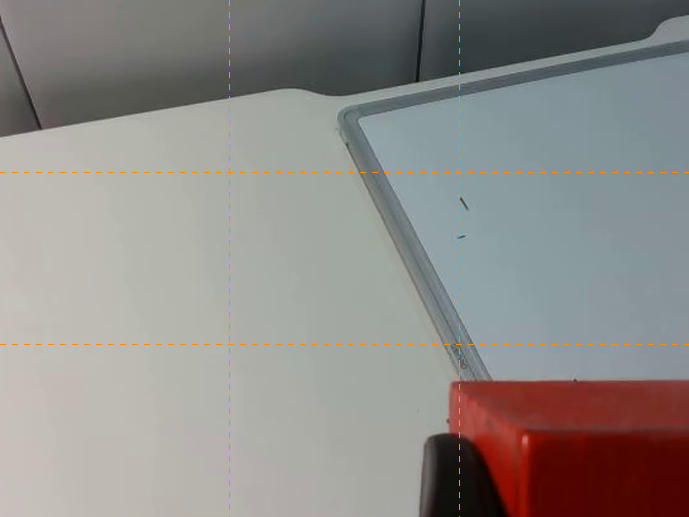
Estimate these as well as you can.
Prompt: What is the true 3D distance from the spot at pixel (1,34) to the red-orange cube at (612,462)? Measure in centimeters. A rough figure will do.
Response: around 76 centimeters

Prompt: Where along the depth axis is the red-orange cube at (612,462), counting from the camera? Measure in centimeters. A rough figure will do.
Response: around 10 centimeters

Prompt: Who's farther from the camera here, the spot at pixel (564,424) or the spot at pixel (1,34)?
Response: the spot at pixel (1,34)

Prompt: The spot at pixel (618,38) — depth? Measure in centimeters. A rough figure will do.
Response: around 91 centimeters

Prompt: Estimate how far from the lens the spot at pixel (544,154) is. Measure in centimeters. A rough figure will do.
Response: around 70 centimeters

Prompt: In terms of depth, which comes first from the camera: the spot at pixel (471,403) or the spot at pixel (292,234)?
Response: the spot at pixel (471,403)

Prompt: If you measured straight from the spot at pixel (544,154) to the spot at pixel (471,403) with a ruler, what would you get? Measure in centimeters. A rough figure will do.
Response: around 60 centimeters

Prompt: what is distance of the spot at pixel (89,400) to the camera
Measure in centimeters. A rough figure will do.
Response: around 54 centimeters

